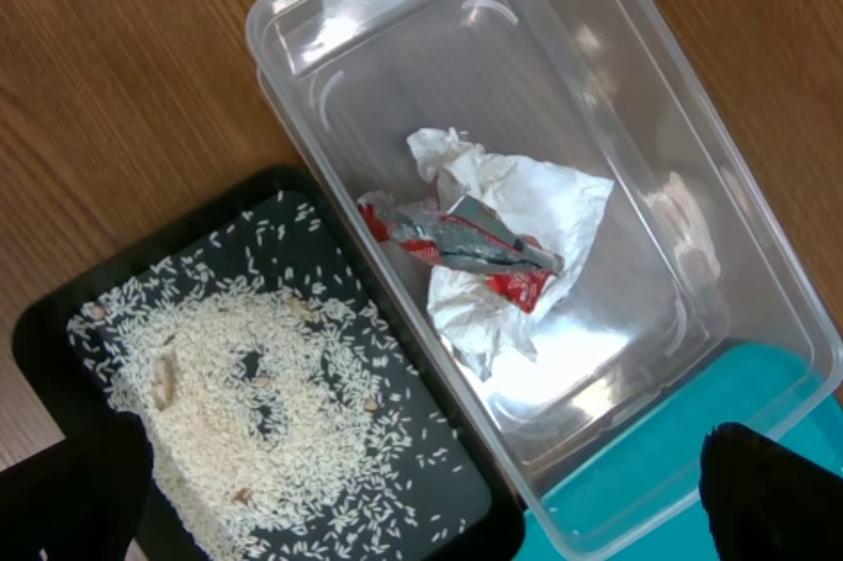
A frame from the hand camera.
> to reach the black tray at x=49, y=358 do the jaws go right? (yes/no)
No.
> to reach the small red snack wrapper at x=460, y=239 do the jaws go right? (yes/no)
Yes.
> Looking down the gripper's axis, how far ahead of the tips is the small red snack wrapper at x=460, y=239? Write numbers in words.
One hundred eighty-six millimetres.
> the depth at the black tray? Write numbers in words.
Three hundred thirty-eight millimetres.
